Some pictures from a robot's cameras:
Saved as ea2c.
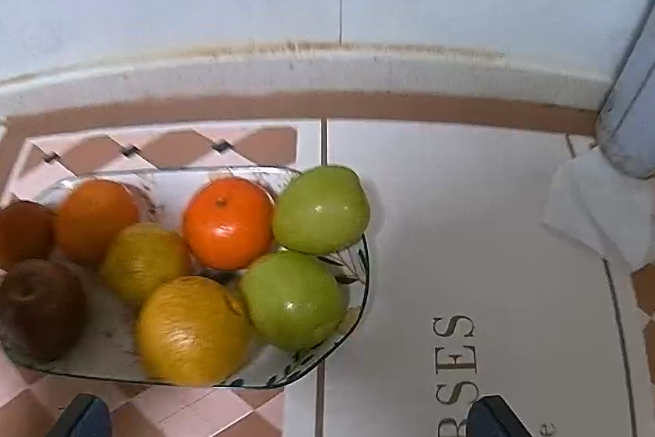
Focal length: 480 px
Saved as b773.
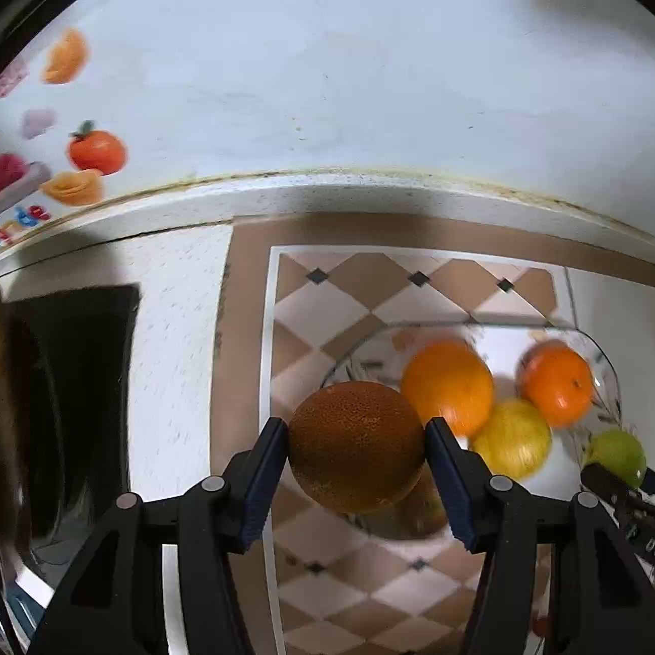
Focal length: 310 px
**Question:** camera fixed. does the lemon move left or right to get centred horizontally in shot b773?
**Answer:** Left

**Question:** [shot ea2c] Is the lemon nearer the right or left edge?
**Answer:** Left

